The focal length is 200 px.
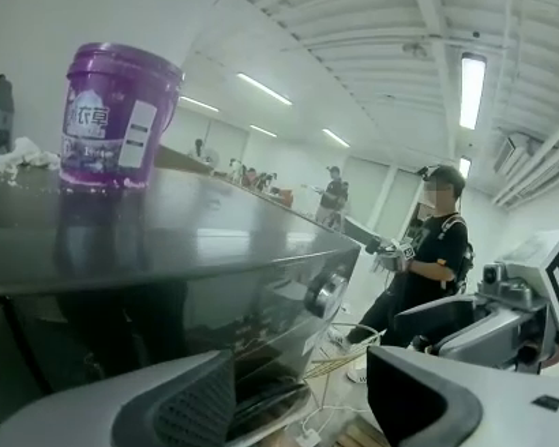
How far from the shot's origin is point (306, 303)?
229mm

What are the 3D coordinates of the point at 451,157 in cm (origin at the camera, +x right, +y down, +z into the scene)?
(315.7, -134.7, 305.8)

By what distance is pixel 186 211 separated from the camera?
0.222m

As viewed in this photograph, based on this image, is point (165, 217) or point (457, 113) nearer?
point (165, 217)

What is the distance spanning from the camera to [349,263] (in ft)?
0.986

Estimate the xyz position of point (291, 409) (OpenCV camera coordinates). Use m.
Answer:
(0.011, 0.280, 0.237)

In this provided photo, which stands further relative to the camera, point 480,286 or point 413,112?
point 413,112

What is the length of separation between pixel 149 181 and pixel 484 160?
14.034ft

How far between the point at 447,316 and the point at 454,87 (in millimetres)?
2511

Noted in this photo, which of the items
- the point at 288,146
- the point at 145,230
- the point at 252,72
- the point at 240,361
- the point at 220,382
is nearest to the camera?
the point at 220,382

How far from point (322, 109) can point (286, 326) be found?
14.748 ft

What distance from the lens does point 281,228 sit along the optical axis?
10.66 inches

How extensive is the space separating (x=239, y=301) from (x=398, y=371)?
120 millimetres

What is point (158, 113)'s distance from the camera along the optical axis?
248 mm

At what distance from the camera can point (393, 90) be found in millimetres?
2370

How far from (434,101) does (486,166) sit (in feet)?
5.743

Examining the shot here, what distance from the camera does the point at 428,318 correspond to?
0.577ft

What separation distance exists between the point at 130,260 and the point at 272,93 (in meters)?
4.001

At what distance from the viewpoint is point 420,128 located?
2934mm

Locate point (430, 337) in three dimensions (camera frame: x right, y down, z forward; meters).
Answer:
(0.162, 0.120, 0.166)

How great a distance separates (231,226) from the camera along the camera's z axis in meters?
0.215

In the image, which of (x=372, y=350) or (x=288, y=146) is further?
(x=288, y=146)

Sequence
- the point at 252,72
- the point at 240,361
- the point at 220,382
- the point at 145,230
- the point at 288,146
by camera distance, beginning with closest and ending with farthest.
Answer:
the point at 220,382, the point at 145,230, the point at 240,361, the point at 252,72, the point at 288,146
